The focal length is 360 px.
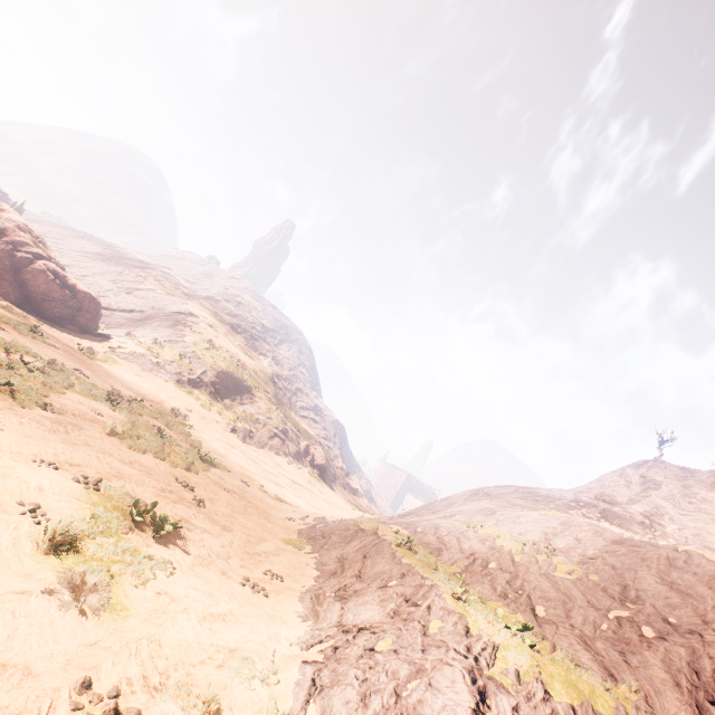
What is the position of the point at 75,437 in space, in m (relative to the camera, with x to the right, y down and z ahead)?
(-8.15, 2.31, 10.33)

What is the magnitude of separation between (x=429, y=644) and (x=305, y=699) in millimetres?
2649

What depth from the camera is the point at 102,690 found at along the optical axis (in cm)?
419

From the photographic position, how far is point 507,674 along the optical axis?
6555mm

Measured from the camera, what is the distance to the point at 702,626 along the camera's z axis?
9.43 meters

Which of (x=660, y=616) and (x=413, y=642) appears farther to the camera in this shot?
(x=660, y=616)

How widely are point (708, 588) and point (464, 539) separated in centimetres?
735

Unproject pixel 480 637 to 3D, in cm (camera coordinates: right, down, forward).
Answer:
(250, 567, 725)

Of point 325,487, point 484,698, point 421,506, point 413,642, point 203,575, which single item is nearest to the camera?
point 484,698

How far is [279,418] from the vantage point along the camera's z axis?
41.6 meters

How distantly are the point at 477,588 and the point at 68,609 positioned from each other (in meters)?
9.71

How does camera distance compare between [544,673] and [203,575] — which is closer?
[544,673]

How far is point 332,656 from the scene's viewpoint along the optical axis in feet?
21.9

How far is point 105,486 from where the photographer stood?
330 inches

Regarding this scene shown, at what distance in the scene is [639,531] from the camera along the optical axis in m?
24.1

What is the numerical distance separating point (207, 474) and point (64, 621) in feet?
37.5

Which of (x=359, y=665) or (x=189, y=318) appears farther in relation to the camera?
(x=189, y=318)

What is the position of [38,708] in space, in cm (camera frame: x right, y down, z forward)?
(-323, 356, 362)

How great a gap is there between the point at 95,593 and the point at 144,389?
833 inches

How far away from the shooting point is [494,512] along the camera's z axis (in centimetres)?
2172

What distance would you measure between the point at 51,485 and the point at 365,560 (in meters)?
8.77

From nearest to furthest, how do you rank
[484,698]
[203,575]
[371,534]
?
1. [484,698]
2. [203,575]
3. [371,534]

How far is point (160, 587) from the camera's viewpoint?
6.62 m
